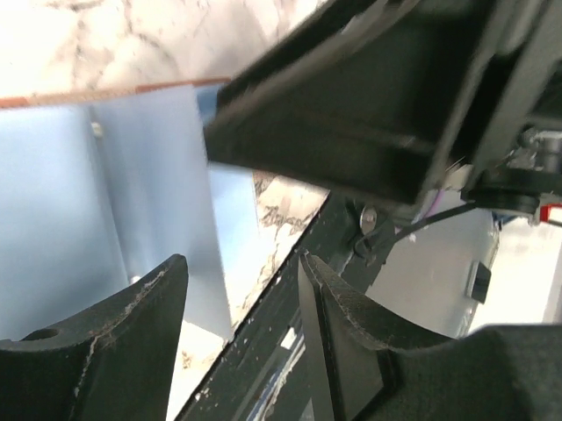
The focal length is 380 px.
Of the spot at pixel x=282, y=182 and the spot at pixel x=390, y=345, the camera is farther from the spot at pixel x=282, y=182.
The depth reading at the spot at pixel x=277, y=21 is 23.5 cm.
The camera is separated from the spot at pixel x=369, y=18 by 11.0 cm.
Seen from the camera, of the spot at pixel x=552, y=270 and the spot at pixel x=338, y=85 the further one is the spot at pixel x=552, y=270.
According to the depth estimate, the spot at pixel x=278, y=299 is 27.6 cm from the camera.
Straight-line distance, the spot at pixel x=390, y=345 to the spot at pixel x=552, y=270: 275.8 cm.
